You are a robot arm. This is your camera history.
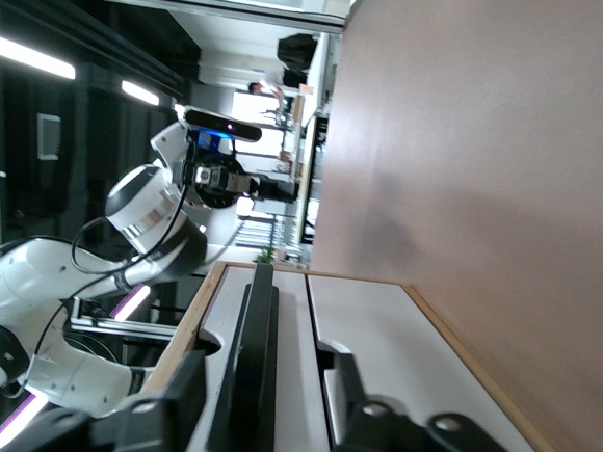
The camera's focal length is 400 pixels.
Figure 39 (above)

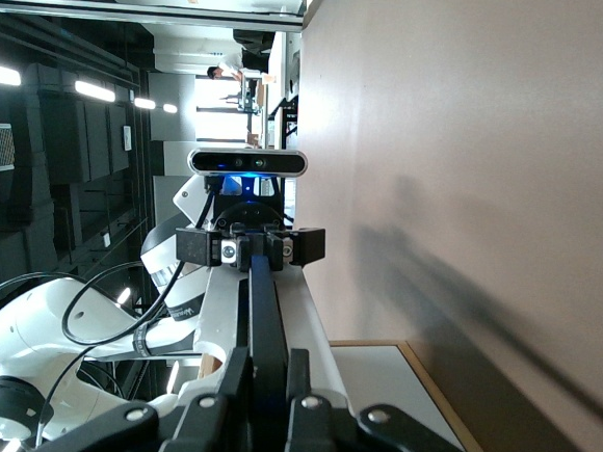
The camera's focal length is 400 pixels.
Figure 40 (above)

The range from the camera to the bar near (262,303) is 19.5 cm.
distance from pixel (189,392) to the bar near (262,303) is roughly 6.5 cm
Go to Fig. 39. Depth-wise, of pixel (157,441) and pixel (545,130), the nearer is pixel (157,441).
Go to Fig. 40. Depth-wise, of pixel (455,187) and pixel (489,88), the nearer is pixel (489,88).
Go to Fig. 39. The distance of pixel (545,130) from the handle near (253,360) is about 21.6 cm.
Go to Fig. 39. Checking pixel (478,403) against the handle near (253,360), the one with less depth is the handle near (253,360).
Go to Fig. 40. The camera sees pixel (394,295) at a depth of 47.2 cm.
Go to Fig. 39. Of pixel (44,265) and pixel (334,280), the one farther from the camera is pixel (44,265).
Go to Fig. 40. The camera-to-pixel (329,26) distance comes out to 88.2 cm.
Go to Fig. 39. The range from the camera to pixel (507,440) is 20.2 cm.
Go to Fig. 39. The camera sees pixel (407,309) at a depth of 36.3 cm.
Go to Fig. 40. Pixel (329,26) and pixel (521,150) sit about 74.6 cm from each other.
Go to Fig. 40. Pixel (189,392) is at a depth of 13.5 cm.
